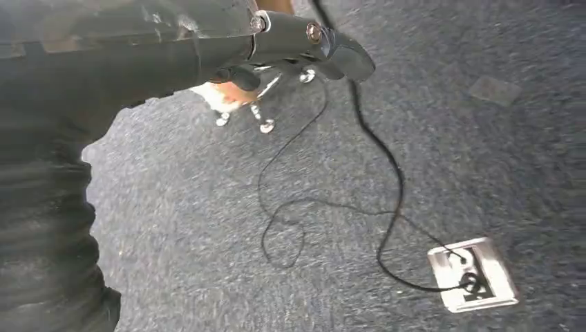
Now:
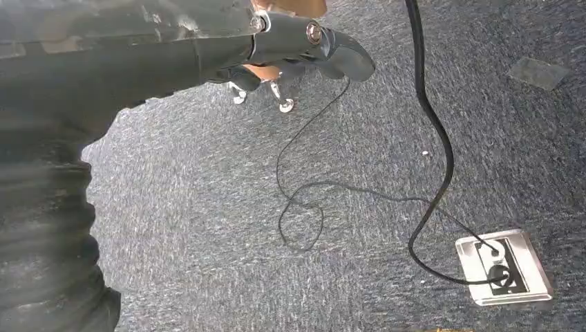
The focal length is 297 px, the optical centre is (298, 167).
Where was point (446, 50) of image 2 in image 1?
[414, 70]
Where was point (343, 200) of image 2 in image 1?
[323, 216]
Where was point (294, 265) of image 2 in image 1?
[277, 282]
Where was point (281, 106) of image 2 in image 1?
[262, 126]
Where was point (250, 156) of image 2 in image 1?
[233, 176]
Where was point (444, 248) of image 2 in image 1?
[418, 259]
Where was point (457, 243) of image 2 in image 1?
[429, 253]
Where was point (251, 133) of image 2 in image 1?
[234, 154]
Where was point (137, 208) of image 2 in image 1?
[122, 231]
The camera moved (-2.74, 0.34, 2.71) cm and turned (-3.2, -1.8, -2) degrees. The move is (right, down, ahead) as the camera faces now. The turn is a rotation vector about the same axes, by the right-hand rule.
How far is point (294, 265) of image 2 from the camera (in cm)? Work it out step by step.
In image 1: (277, 282)
Lens distortion: small
With the camera's turn undone = (277, 282) rotated by (3.2, 1.8, 2) degrees = (283, 262)
Shift in x = 283 - 294 = -11 px
Pixels from centre = 283 - 298 = -15 px
Depth = (focal length × move right - pixels from centre × move ahead) / shift = (297 × (-2.74) - (-15) × 2.71) / (-11) = (-813.78 - (-40.65)) / (-11) = -773.13 / (-11) = 70.3 cm
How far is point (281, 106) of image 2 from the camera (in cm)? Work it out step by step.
In image 1: (262, 126)
Lens distortion: small
With the camera's turn undone = (262, 126) rotated by (3.2, 1.8, 2) degrees = (273, 108)
Shift in x = 273 - 281 = -8 px, too small to triangulate
Depth by eye ≈ 93.2 cm
